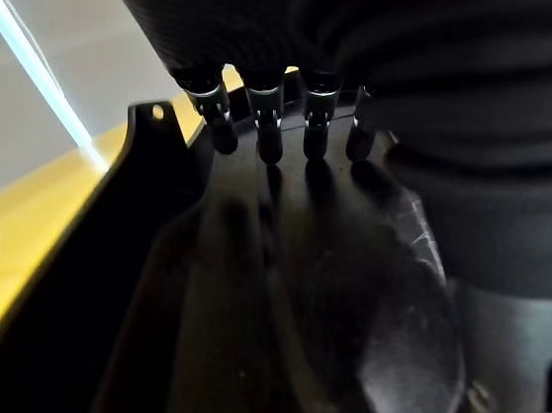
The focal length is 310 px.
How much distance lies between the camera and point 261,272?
5.00 inches

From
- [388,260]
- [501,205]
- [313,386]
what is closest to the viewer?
[501,205]

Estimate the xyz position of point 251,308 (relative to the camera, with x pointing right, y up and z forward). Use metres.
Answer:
(-0.009, -0.038, 0.114)

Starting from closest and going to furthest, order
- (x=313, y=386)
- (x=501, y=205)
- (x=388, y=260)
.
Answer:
(x=501, y=205) < (x=313, y=386) < (x=388, y=260)

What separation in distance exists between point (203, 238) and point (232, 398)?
77 mm

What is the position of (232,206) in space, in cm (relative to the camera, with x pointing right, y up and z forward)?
(-2.3, 0.0, 16.7)

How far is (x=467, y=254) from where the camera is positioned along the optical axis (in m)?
0.06

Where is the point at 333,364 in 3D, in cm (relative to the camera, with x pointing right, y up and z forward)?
(1.8, -4.8, 9.2)

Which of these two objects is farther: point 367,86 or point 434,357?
point 434,357

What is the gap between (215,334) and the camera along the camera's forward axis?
10.8 cm

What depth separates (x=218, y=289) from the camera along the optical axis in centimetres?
12.4

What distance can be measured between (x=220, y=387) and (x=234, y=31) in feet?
0.33

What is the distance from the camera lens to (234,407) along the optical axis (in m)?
0.09

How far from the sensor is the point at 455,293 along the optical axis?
0.07 metres

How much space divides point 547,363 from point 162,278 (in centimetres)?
12.7

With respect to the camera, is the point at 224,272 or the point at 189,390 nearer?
the point at 189,390

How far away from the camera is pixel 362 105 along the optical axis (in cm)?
7.1

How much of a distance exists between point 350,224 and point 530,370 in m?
0.09

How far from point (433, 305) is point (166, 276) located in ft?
0.34

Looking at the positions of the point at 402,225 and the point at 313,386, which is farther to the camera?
the point at 402,225

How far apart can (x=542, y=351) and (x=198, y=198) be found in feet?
0.51

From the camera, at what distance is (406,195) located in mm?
151

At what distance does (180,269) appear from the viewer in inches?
5.38
